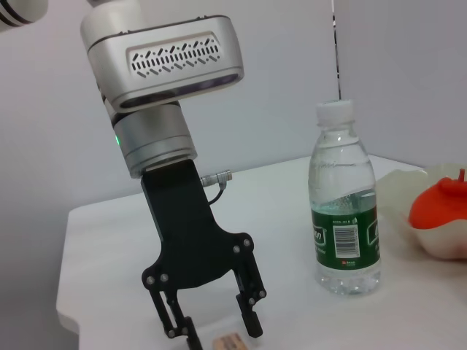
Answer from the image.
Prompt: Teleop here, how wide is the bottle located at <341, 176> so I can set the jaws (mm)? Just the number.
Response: 57

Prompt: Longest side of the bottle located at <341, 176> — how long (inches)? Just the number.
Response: 7.0

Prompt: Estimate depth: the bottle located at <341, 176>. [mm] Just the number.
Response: 388

